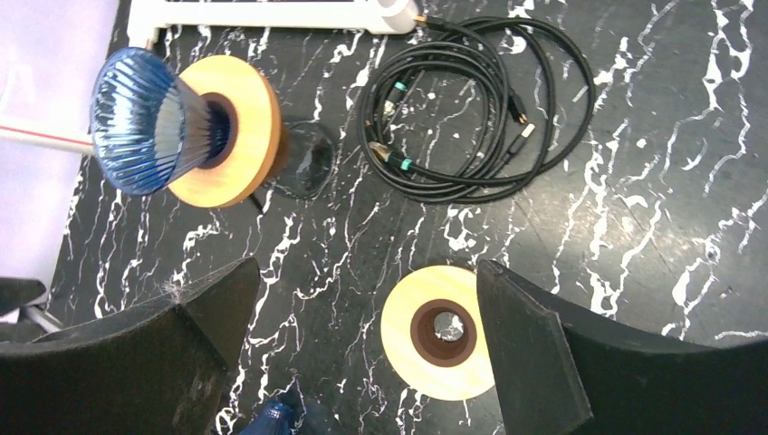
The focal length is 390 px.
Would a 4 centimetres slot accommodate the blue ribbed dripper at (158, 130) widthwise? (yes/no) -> no
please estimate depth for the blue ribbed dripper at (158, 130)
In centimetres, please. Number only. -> 28.7
